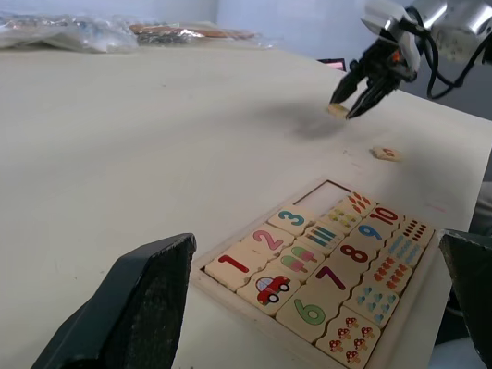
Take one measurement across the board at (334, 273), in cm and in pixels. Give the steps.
Physical size ≈ 12.8 cm
Edges: (253, 223), (406, 318)
Size in the image = √((406 − 253)² + (318 − 223)²) = 180 px
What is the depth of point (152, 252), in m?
0.078
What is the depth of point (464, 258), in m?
0.091
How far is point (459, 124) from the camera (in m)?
0.678
